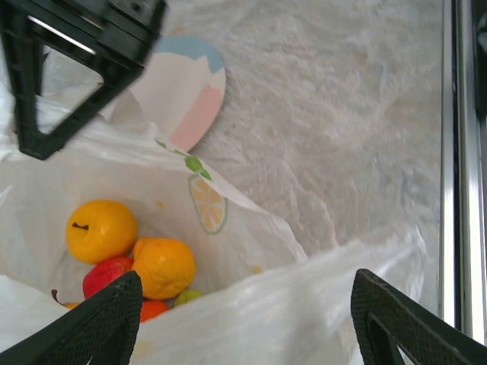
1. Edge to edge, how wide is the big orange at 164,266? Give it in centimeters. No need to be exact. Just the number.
6
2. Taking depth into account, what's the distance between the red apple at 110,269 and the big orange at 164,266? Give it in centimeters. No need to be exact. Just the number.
7
